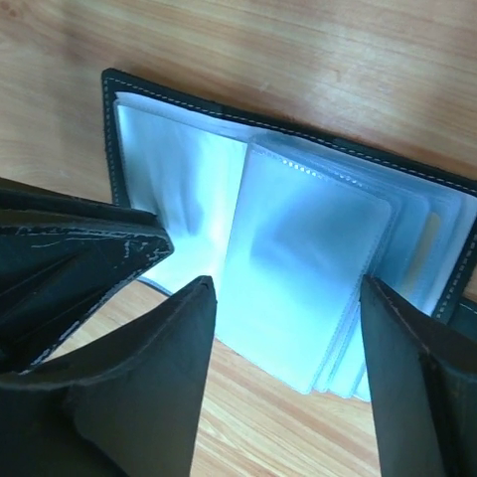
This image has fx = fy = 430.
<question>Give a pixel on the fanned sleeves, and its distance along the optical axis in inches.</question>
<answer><305, 248>, 6.0 in</answer>
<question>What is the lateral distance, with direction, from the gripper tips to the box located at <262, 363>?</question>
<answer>No box visible</answer>
